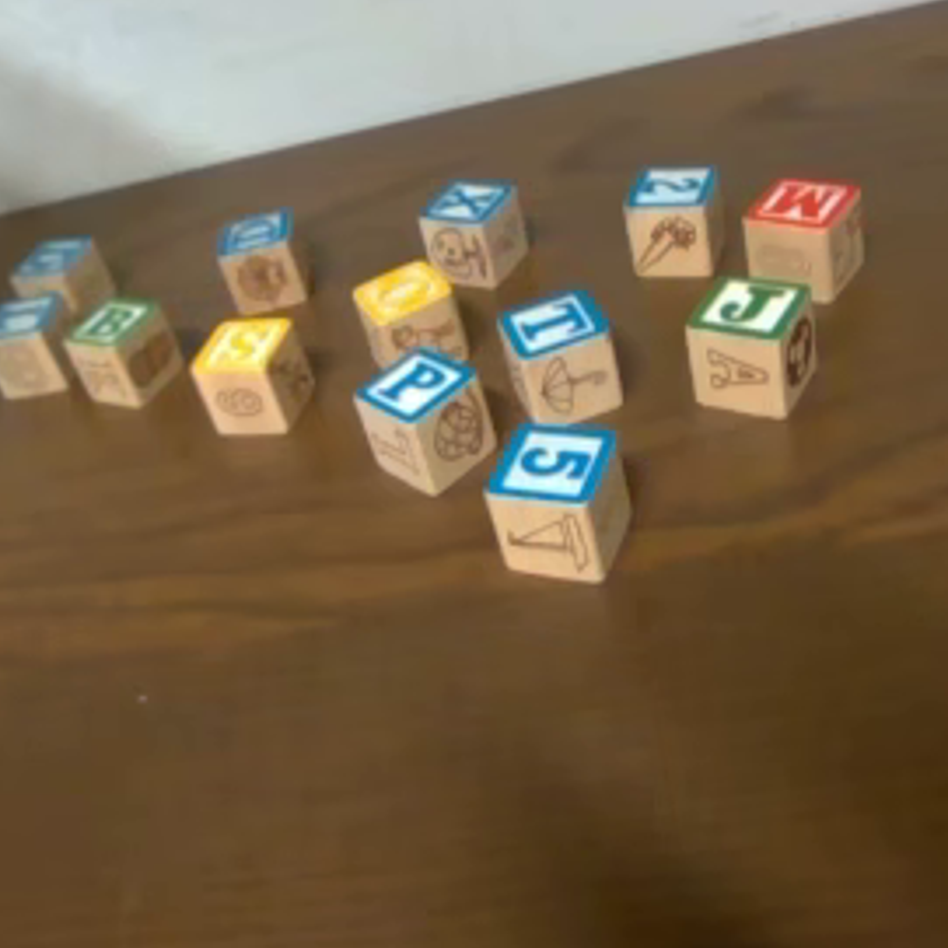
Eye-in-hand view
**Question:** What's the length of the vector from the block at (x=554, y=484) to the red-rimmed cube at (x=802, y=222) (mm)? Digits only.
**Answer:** 141

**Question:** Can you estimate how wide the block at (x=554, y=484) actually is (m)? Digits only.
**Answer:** 0.039

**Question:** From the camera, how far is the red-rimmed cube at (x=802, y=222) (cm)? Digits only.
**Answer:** 37.6

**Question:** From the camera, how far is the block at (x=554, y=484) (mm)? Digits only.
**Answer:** 303

